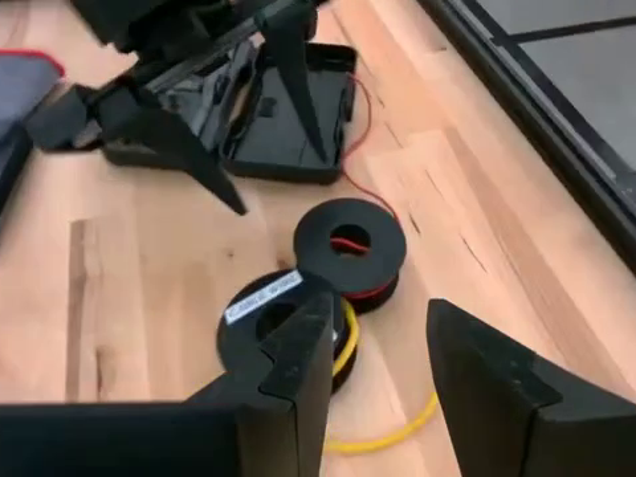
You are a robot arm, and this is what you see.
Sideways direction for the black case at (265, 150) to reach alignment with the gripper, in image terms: right.
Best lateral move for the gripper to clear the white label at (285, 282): right.
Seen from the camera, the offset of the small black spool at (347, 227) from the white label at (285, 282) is 0.034m to the right, 0.031m up and 0.031m forward.
